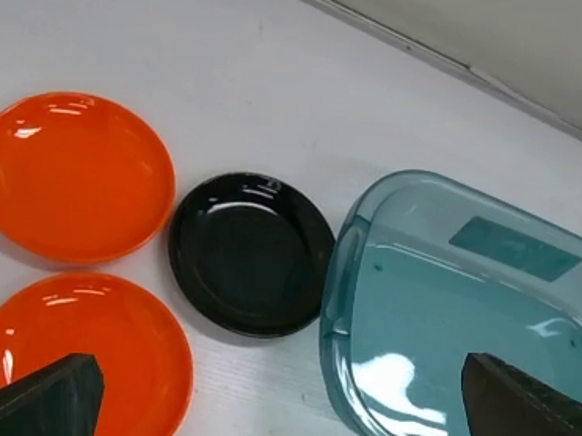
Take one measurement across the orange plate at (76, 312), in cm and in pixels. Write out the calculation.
Physical size ≈ 15.1 cm
Edges: (4, 304), (176, 428)
Size in the image = √((176 - 4)² + (428 - 304)²) = 212 px
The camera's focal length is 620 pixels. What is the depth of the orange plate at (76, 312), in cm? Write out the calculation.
Depth = focal length × physical size / size in the image = 620 × 15.1 / 212 = 44.2 cm
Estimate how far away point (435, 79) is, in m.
0.688
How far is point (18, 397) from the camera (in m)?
0.112
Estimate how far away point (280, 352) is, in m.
0.513
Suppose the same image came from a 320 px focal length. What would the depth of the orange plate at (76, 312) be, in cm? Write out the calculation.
Depth = focal length × physical size / size in the image = 320 × 15.1 / 212 = 22.8 cm
